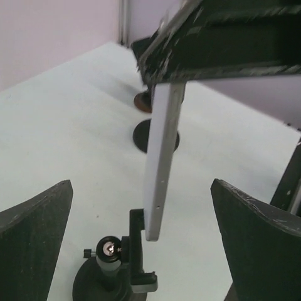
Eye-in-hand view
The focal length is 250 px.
Question: Is the phone at pixel (162, 163) out past 0.09 m from the camera? (Y/N)
Answer: Y

Question: Figure out the depth difference between pixel (41, 106) and the closer pixel (293, 26)
Answer: 0.518 m

Question: In terms of depth, which comes first from the camera: pixel (215, 69) or pixel (190, 149)?
Answer: pixel (215, 69)

Question: Is pixel (198, 275) further back in the scene than pixel (56, 86)? (Y/N)
Answer: N

Question: Estimate the true distance between the phone at pixel (162, 163) and pixel (190, 149).
Answer: 0.453 m

Question: If I'm looking through this camera, how far away is pixel (277, 140)?
Answer: 0.638 m

Question: If you measured straight from pixel (277, 140) to pixel (215, 69) with a ruler, what would you get?
Answer: 0.604 m

